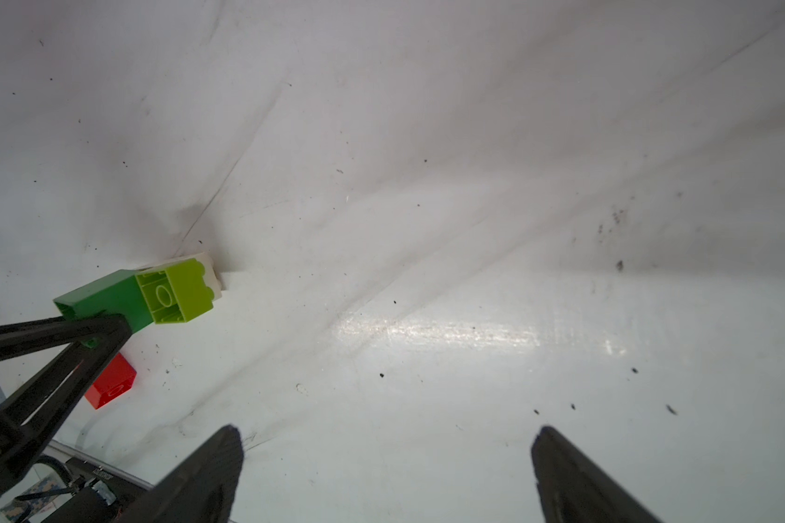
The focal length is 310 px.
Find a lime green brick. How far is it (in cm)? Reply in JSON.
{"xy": [178, 297], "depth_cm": 18.1}
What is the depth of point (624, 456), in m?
0.148
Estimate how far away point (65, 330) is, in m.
0.165
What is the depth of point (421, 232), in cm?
15.3
